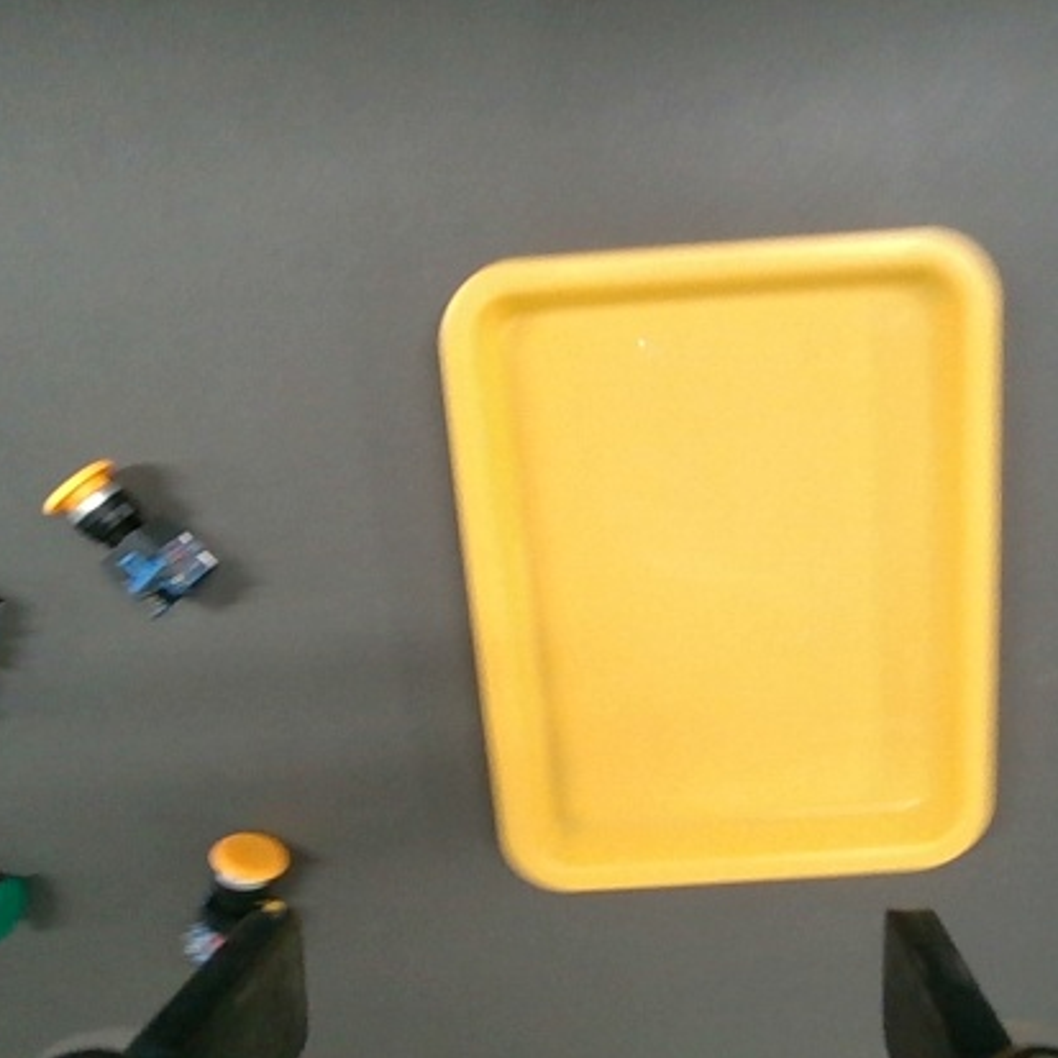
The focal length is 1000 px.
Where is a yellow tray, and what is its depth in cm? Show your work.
Position in the image: (721, 567)
Edge pixels: (714, 245), (759, 879)
Apparent size = √((759 − 714)² + (879 − 245)²) = 636 px
Real size ≈ 33.6 cm
Depth = focal length × real size ÷ apparent size = 1000 × 33.6 ÷ 636 = 52.8 cm
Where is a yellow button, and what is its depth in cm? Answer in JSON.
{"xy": [249, 862], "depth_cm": 56.2}
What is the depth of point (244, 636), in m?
0.548
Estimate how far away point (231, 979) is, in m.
0.127
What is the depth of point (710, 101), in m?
0.472
